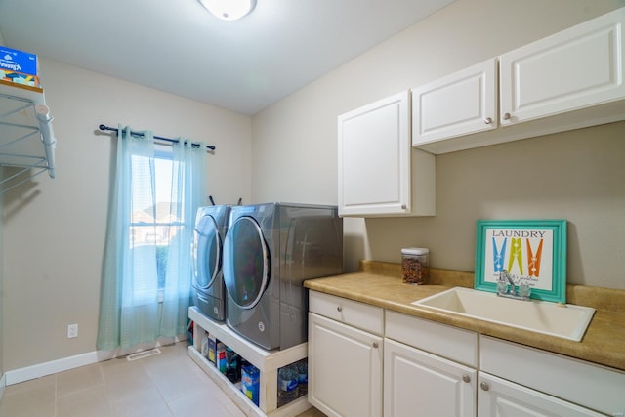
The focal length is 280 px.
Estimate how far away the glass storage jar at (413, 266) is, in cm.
176.6
